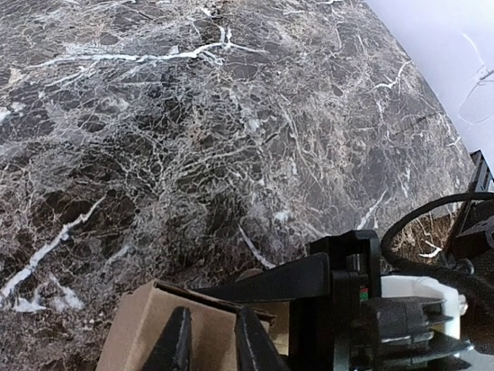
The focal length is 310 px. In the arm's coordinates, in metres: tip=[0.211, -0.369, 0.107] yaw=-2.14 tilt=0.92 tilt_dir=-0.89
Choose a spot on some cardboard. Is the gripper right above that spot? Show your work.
Cardboard: at (214, 321)
Where the gripper would land: (155, 306)
Error right in the image ≈ 0.002 m
Error up in the image ≈ -0.001 m
Image right, in the arm's axes = (cos(yaw), sin(yaw)) = (cos(-2.14), sin(-2.14)) = (-0.539, -0.842)
Image up, in the arm's axes = (-sin(yaw), cos(yaw)) = (0.842, -0.539)
Move = error right × image right + error up × image up = 0.002 × (-0.539, -0.842) + (-0.001) × (0.842, -0.539) = (-0.002, -0.001) m
Goal = tip + move = (0.211, -0.369) + (-0.002, -0.001) = (0.209, -0.370) m
Length of the move = √((-0.002)² + (-0.001)²) = 0.002 m
Lined up (within 0.02 m)? 0.002 < 0.02, so yes
